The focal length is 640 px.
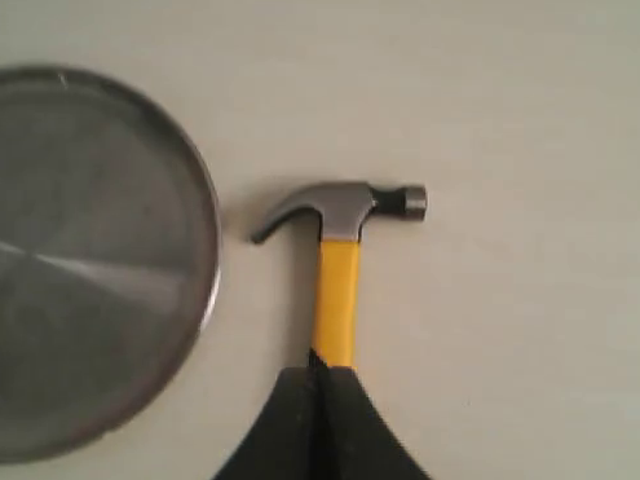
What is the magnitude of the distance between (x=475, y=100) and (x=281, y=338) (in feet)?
0.66

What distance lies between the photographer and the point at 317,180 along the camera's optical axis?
1.380ft

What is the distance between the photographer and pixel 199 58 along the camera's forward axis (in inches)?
17.64

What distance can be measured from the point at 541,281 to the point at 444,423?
105 mm

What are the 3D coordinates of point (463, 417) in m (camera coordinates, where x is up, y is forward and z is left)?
(-0.106, 0.385, -0.086)

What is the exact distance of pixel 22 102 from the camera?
0.44m

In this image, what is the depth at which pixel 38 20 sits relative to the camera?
0.47m

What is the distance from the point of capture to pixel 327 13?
17.60 inches

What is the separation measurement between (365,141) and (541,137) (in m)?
0.11

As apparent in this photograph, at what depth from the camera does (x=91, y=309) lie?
16.26 inches

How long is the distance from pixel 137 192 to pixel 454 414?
0.811 feet

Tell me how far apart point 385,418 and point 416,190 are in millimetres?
141

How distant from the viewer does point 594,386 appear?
1.251ft

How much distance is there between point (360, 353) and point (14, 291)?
0.752ft

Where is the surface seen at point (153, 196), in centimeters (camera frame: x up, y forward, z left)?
(2.9, 42.1, 11.0)

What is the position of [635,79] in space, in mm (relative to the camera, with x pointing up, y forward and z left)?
(104, 417, -204)

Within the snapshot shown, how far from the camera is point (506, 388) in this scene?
385 mm

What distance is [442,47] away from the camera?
434mm
